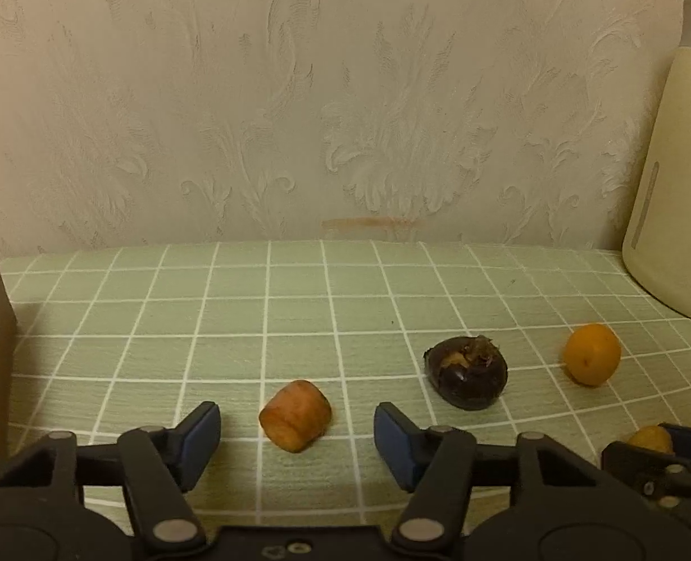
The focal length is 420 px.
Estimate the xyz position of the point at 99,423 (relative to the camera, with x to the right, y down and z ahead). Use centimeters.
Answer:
(-10.9, 6.3, 15.5)

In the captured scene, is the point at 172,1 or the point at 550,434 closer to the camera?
the point at 550,434

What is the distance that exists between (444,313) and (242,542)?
20.6cm

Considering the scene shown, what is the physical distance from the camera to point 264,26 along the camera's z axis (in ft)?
0.82

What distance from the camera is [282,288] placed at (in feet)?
0.84

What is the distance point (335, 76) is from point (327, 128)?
0.04m

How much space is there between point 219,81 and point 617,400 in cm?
32.5

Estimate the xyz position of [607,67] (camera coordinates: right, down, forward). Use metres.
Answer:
(0.238, -0.193, 0.285)

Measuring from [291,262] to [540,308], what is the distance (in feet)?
0.57

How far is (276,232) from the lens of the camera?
0.33 m

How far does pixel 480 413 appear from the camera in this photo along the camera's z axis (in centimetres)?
18.1

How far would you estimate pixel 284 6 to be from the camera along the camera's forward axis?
246 mm

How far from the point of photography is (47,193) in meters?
0.28

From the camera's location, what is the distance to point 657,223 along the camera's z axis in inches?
10.79

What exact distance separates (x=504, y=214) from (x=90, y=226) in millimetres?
356

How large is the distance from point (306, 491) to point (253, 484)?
2.0cm

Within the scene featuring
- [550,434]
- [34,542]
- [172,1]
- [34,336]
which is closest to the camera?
[34,542]

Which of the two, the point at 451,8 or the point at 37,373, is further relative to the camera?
the point at 451,8

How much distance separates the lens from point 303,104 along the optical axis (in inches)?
11.23

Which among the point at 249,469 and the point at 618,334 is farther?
the point at 618,334

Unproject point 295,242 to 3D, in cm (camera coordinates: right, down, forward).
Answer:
(-3.7, -2.8, 30.9)

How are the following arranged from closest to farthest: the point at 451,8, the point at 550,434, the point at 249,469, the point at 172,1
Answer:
the point at 249,469 < the point at 550,434 < the point at 172,1 < the point at 451,8

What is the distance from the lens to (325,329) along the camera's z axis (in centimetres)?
22.5
